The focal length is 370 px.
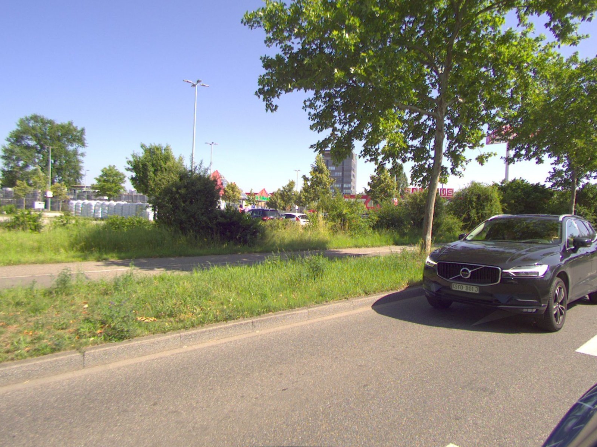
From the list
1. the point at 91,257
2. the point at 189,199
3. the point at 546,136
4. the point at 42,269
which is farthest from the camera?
the point at 546,136

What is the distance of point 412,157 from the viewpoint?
1433 cm

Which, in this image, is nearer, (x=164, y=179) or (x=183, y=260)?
(x=183, y=260)

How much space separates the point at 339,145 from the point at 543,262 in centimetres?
791

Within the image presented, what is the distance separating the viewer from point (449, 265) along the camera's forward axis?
5711 millimetres

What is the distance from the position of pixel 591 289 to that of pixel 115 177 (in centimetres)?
6068

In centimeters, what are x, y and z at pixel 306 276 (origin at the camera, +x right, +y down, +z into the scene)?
(15, 101, 731)

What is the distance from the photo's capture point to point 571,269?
18.4 ft

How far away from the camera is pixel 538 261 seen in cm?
506

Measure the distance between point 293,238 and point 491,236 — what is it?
9.38 metres

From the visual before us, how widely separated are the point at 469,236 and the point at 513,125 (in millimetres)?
17506

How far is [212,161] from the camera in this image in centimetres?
1571

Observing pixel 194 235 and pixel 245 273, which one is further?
pixel 194 235

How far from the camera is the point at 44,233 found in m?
11.4

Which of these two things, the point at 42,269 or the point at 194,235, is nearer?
the point at 42,269

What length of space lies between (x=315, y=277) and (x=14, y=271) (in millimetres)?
7137

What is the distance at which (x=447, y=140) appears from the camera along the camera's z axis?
43.1 ft

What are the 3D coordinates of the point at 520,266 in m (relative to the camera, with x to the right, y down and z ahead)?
(3.05, 0.57, 5.15)

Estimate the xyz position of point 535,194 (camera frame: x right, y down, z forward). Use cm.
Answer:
(2066, -245, 3268)

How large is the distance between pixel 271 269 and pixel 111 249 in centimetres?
691

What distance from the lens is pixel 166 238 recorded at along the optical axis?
44.2ft

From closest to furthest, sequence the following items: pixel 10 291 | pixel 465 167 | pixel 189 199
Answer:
pixel 10 291, pixel 465 167, pixel 189 199

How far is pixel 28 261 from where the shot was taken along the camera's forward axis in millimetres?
9838
